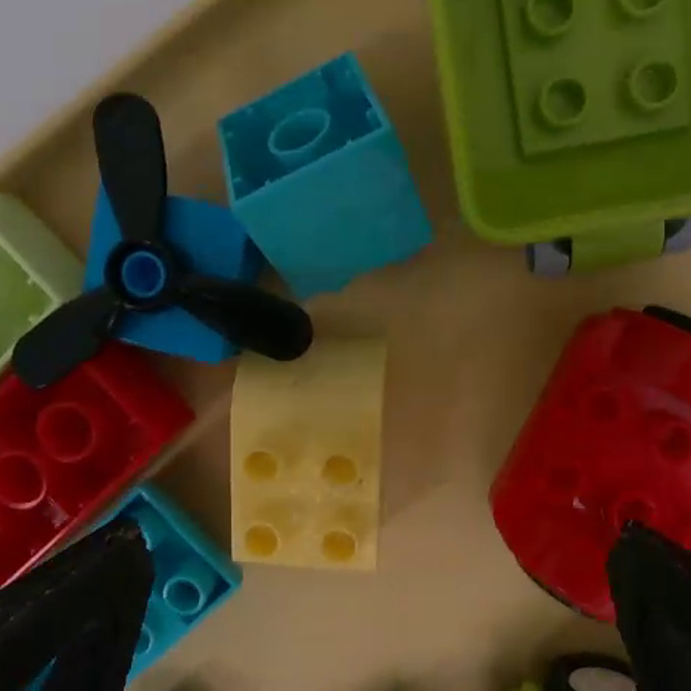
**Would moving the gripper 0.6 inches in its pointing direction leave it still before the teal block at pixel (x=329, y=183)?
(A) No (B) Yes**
(B) Yes

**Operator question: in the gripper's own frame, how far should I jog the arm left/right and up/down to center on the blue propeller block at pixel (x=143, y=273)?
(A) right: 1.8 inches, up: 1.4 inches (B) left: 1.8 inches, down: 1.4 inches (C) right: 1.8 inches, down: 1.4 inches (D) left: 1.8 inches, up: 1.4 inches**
(D) left: 1.8 inches, up: 1.4 inches

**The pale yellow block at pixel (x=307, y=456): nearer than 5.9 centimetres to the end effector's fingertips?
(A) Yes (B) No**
(A) Yes

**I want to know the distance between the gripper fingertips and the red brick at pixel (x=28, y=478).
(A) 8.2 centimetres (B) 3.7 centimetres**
(A) 8.2 centimetres

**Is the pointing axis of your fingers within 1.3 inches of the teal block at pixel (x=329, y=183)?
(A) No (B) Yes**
(A) No

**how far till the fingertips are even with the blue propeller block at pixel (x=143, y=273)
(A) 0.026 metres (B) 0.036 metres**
(B) 0.036 metres

